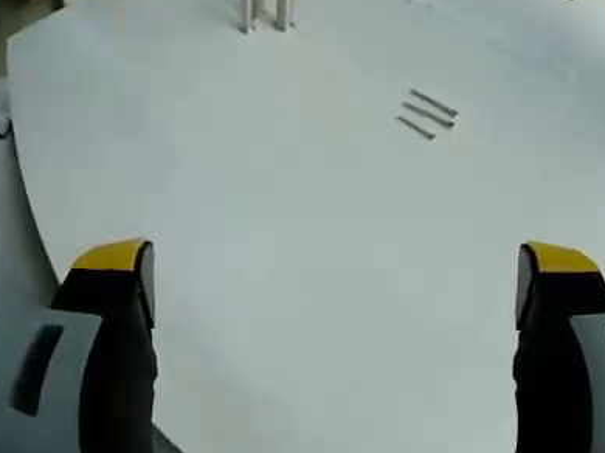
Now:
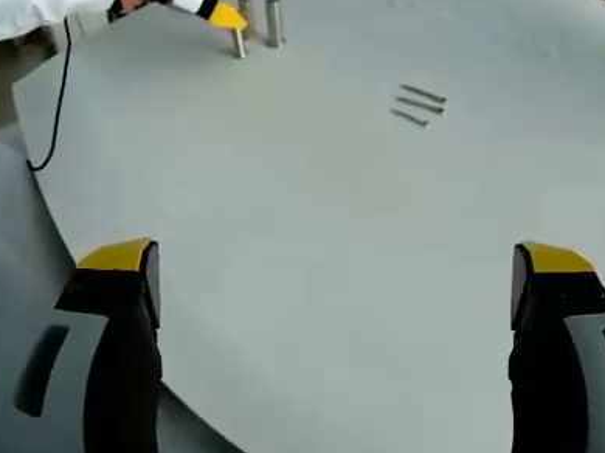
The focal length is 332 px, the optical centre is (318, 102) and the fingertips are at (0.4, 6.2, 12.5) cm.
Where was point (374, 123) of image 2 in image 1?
[381, 127]
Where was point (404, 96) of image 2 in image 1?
[412, 103]
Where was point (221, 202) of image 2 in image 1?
[209, 194]
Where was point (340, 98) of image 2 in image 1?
[346, 96]
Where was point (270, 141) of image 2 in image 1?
[268, 134]
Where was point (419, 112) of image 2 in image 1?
[427, 123]
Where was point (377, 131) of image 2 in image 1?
[383, 136]
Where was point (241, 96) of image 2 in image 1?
[244, 79]
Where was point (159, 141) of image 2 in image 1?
[150, 118]
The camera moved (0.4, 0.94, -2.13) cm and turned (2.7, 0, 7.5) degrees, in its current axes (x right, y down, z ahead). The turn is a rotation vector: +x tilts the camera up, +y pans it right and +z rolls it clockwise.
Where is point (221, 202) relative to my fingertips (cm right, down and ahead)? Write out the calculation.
Same point in image 1: (209, 194)
Lens distortion: small
Corrected for the turn = (209, 194) rotated by (-2.7, 0, -7.5) degrees = (221, 225)
Disparity in y = 225 - 202 = 23 px
Pixels from centre = 225 - 102 = 123 px
Depth = (focal length * move down - pixels from centre * move ahead) / disparity = (332 * 0.94 - 123 * (-2.13)) / 23 = (312.08 - (-261.99)) / 23 = 574.07 / 23 = 25.0 cm
Right of the camera ≈ -7.8 cm
Down from the camera ≈ 8.0 cm
Offset = (right, down, depth) - fingertips = (-7.8, 8.0, 25.0) - (0.4, 6.2, 12.5) = (-8.2, 1.8, 12.5) cm
Between the fingers? no
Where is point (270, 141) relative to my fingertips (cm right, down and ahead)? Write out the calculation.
Same point in image 1: (268, 134)
Lens distortion: small
Corrected for the turn = (268, 134) rotated by (-2.7, 0, -7.5) degrees = (273, 156)
Disparity in y = 156 - 141 = 15 px
Pixels from centre = 156 - 102 = 54 px
Depth = (focal length * move down - pixels from centre * move ahead) / disparity = (332 * 0.94 - 54 * (-2.13)) / 15 = (312.08 - (-115.02)) / 15 = 427.1 / 15 = 28.5 cm
Right of the camera = (x - centre x) * depth / focal length = (270 - 318) * 28.5 / 332 = -4.1 cm
Down from the camera = (y - centre y) * depth / focal length = (141 - 102) * 28.5 / 332 = 3.3 cm
Offset = (right, down, depth) - fingertips = (-4.1, 3.3, 28.5) - (0.4, 6.2, 12.5) = (-4.5, -2.9, 16.0) cm
Between the fingers? no
